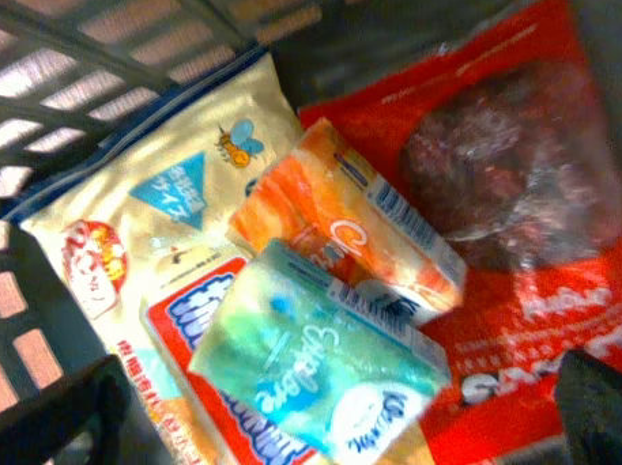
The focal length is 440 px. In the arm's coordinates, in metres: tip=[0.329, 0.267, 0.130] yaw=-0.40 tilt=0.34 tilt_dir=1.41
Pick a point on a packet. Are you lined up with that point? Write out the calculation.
Packet: pixel (321, 360)
Going straight down, the gripper lands at: (355, 308)
Error right in the image ~ -0.010 m
Error up in the image ~ -0.017 m
Image right, in the arm's axes = (cos(yaw), sin(yaw)) = (cos(-0.40), sin(-0.40)) = (0.921, -0.389)
Image up, in the arm's axes = (-sin(yaw), cos(yaw)) = (0.389, 0.921)
Move = error right * image right + error up * image up = -0.010 * (0.921, -0.389) + (-0.017) * (0.389, 0.921) = (-0.016, -0.012) m
Goal = tip + move = (0.329, 0.267) + (-0.016, -0.012) = (0.313, 0.255) m
Distance to move = sqrt((-0.016)**2 + (-0.012)**2) = 0.02000 m
Lined up (within 0.02 m)? 0.02000 >= 0.02, so no
